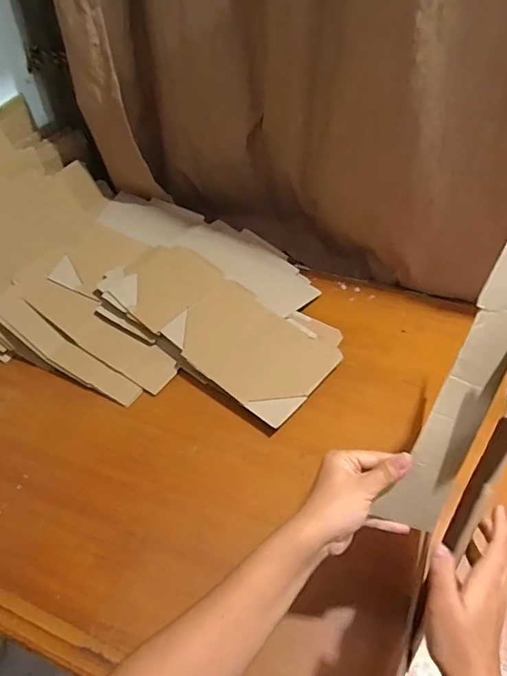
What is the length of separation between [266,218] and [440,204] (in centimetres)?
44.8

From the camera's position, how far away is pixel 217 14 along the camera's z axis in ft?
2.58

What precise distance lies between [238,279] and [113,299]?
9.16 inches

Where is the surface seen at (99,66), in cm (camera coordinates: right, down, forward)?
(-25.7, -45.5, 79.0)

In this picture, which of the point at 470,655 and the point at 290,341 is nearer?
the point at 470,655

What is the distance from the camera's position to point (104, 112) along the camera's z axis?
85.2 centimetres

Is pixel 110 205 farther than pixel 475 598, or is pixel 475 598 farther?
pixel 110 205

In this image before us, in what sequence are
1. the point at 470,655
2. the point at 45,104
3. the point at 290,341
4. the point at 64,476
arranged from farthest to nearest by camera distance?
the point at 45,104 > the point at 290,341 > the point at 64,476 > the point at 470,655

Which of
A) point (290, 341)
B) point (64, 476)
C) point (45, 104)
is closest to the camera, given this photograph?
point (64, 476)

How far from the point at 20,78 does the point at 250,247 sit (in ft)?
1.77

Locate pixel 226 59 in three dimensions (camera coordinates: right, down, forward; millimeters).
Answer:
(-49, -502, 849)

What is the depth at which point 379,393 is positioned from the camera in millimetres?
768

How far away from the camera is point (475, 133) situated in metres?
0.68

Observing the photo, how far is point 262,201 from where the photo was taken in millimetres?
1092

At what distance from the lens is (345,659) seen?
51.6cm

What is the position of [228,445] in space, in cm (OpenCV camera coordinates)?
(-3.7, 16.1, 70.4)

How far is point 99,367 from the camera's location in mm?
808

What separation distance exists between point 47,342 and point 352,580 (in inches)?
23.98

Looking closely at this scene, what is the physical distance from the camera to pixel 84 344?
825 mm

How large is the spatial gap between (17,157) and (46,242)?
158 millimetres

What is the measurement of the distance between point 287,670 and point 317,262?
809mm

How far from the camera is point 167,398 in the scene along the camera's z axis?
30.24 inches

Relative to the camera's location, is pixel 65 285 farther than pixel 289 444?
Yes
